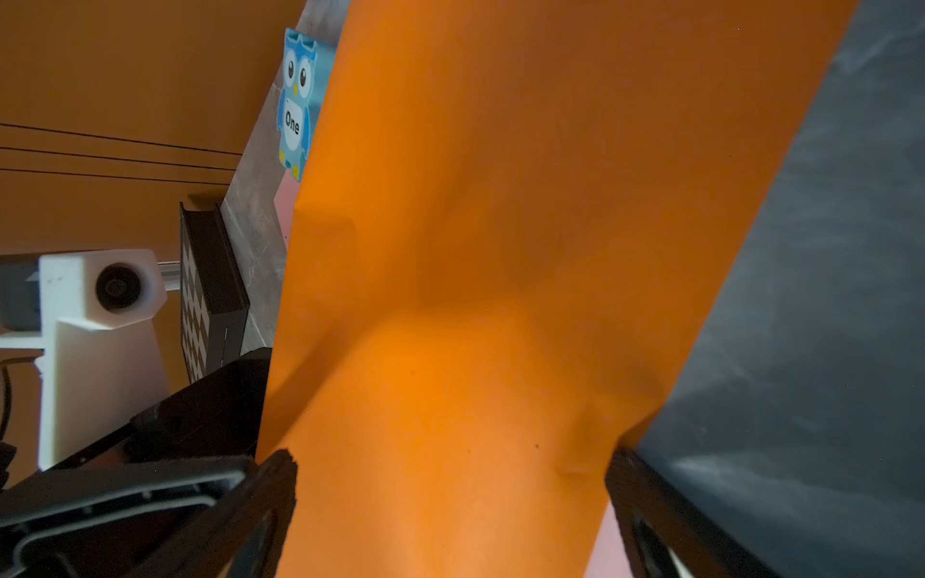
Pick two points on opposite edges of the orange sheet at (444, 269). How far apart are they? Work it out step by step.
Actual span ≈ 16.4 cm
Edge pixels: (290, 245), (708, 310)
Apparent span = √((708 - 290)² + (310 - 245)²) = 423 px
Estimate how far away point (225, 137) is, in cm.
33.0
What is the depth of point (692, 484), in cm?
8.7
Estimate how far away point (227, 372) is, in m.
0.19
